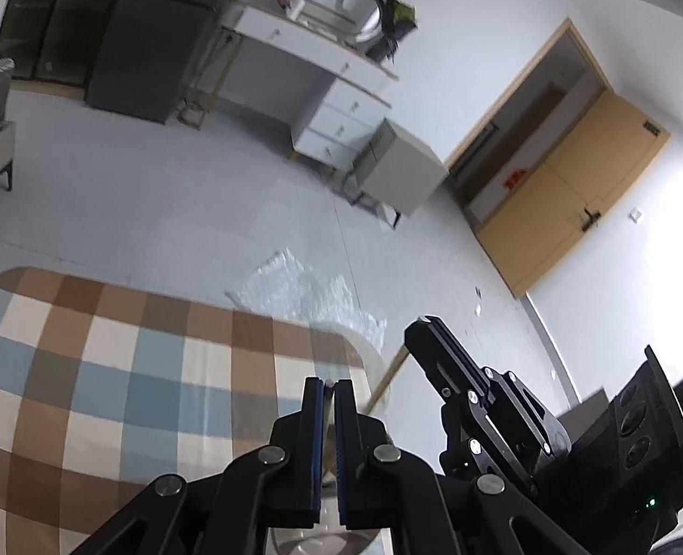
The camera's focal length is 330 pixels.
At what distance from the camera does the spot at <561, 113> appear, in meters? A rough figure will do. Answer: 2.46 m
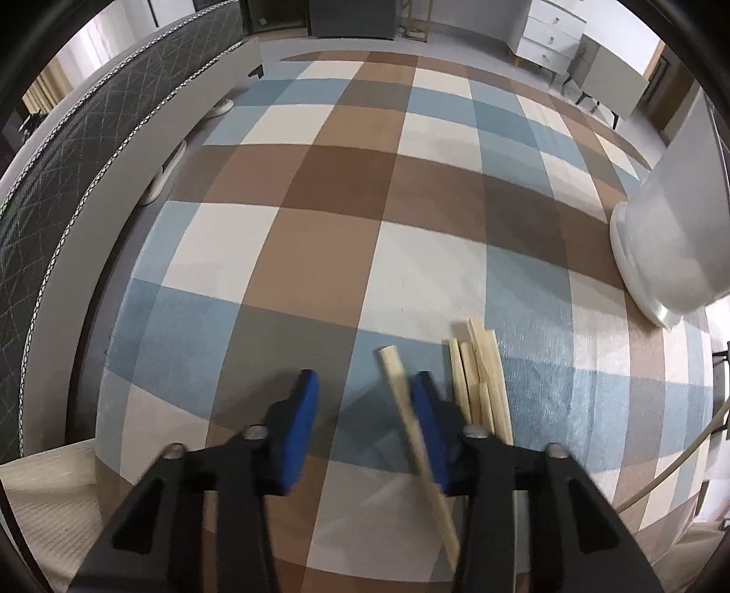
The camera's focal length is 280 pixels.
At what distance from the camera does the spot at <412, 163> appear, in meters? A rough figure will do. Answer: 0.17 m
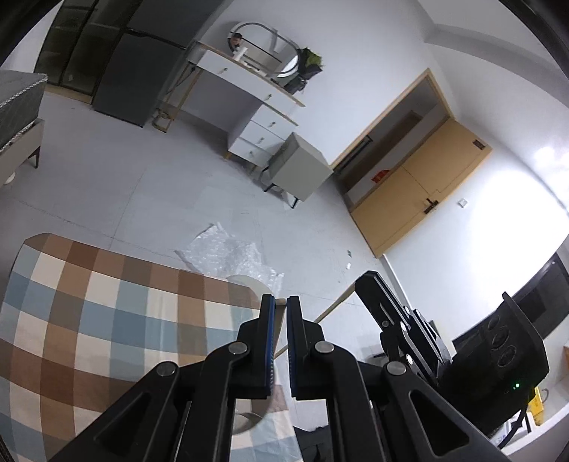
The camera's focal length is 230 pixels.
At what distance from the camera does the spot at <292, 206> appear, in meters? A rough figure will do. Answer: 2.02 m
